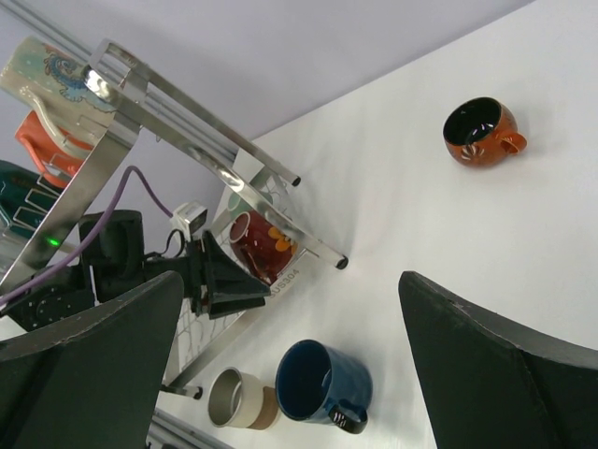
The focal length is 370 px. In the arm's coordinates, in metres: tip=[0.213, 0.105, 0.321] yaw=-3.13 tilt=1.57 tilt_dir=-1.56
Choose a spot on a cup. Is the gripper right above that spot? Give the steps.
Cup: at (470, 145)
Going straight down, the gripper lands at: (531, 412)
Gap right in the picture ≈ 0.055 m (measured parallel to the ground, though from here the point appears left of the landing spot)
Gap up in the picture ≈ 0.272 m
Picture right, in the arm's axes = (cos(yaw), sin(yaw)) = (cos(-3.13), sin(-3.13)) = (-1.000, -0.012)
Picture up, in the arm's axes = (-sin(yaw), cos(yaw)) = (0.012, -1.000)
Move = gap right × picture right + gap up × picture up = 0.055 × (-1.000, -0.012) + 0.272 × (0.012, -1.000) = (-0.052, -0.273) m
Target = tip + move = (0.213, 0.105) + (-0.052, -0.273) = (0.161, -0.168) m
Distance to move = √((-0.052)² + (-0.273)²) = 0.278 m
Lined up (within 0.02 m)? 0.278 ≥ 0.02, so no
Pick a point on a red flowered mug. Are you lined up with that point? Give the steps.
Red flowered mug: at (263, 248)
Going straight down, the gripper lands at: (531, 412)
Gap right in the picture ≈ -0.262 m
Gap up in the picture ≈ 0.258 m
Picture right, in the arm's axes = (cos(yaw), sin(yaw)) = (cos(-3.13), sin(-3.13)) = (-1.000, -0.012)
Picture up, in the arm's axes = (-sin(yaw), cos(yaw)) = (0.012, -1.000)
Move = gap right × picture right + gap up × picture up = -0.262 × (-1.000, -0.012) + 0.258 × (0.012, -1.000) = (0.265, -0.255) m
Target = tip + move = (0.213, 0.105) + (0.265, -0.255) = (0.478, -0.150) m
Distance to move = √(0.265² + (-0.255)²) = 0.368 m
Lined up (within 0.02 m)? 0.368 ≥ 0.02, so no
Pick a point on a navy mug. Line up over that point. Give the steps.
Navy mug: at (341, 383)
Going straight down, the gripper lands at: (531, 412)
Gap right in the picture ≈ -0.160 m
Gap up in the picture ≈ 0.044 m
Picture right, in the arm's axes = (cos(yaw), sin(yaw)) = (cos(-3.13), sin(-3.13)) = (-1.000, -0.012)
Picture up, in the arm's axes = (-sin(yaw), cos(yaw)) = (0.012, -1.000)
Move = gap right × picture right + gap up × picture up = -0.160 × (-1.000, -0.012) + 0.044 × (0.012, -1.000) = (0.161, -0.042) m
Target = tip + move = (0.213, 0.105) + (0.161, -0.042) = (0.374, 0.063) m
Distance to move = √(0.161² + (-0.042)²) = 0.166 m
Lined up before the move (within 0.02 m)? 0.166 ≥ 0.02, so no
